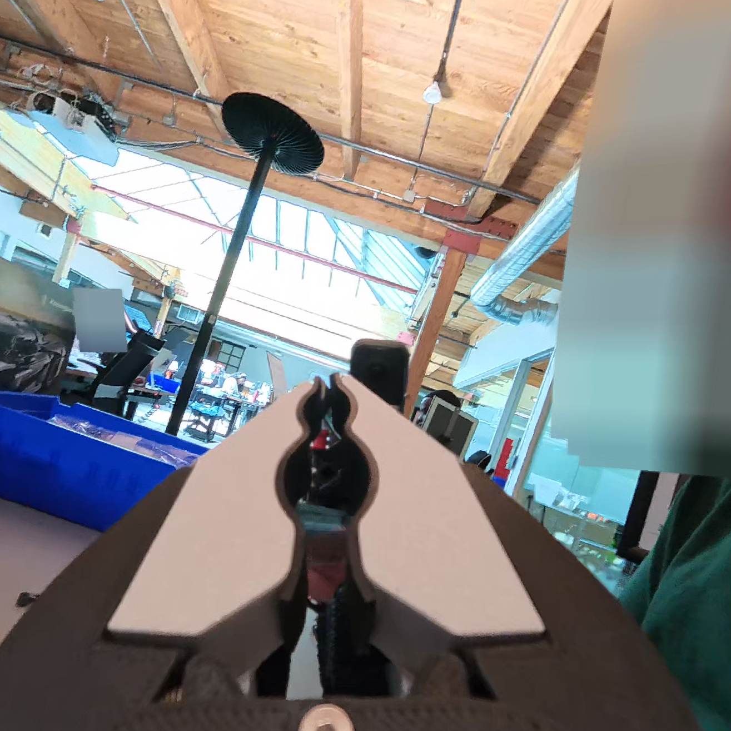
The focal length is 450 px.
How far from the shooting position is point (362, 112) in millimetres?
4088

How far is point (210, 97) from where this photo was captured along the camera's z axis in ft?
13.16

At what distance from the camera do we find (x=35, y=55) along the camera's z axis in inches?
176.74

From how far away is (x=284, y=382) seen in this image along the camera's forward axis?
2524 mm

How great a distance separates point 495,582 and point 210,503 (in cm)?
5.2

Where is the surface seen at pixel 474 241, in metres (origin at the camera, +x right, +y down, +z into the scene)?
(0.989, -1.127, 4.572)

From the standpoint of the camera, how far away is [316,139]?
1.72m

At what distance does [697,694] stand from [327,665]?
233 millimetres

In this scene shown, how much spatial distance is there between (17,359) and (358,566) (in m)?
0.69

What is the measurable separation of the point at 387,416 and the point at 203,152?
207.35 inches

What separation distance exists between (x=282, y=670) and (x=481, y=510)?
29.0 cm

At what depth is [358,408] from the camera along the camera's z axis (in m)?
0.11

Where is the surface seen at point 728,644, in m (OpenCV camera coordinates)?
(0.210, 0.165, 0.260)

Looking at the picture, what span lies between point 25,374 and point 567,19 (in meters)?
2.97

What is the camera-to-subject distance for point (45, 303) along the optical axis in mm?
611

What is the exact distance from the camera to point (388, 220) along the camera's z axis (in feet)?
15.08

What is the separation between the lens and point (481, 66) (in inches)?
130.19

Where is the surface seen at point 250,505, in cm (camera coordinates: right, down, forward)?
(-2.2, 2.7, 8.0)
